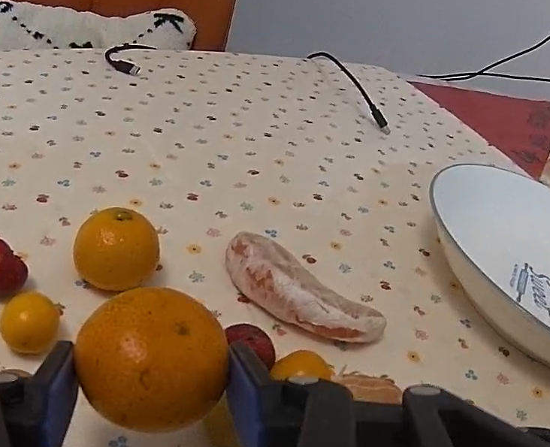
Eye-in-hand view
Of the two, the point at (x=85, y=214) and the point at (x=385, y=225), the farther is the point at (x=385, y=225).
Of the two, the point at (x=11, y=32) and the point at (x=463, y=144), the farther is the point at (x=11, y=32).
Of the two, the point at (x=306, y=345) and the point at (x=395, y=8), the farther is the point at (x=395, y=8).
